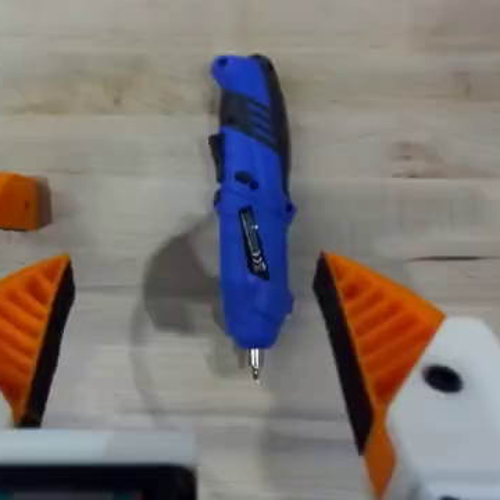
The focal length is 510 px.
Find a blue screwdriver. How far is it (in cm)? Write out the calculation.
Location: (250, 140)
Endpoints: (242, 55), (265, 349)
Span in pixels = sqrt((265 - 242)^2 + (349 - 55)^2) = 295 px
Physical span ≈ 19.9 cm
Depth = focal length * physical span / span in pixels = 510 * 19.9 / 295 = 34.4 cm
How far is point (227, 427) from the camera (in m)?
0.38
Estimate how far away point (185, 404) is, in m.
0.38
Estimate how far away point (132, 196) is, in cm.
38.4
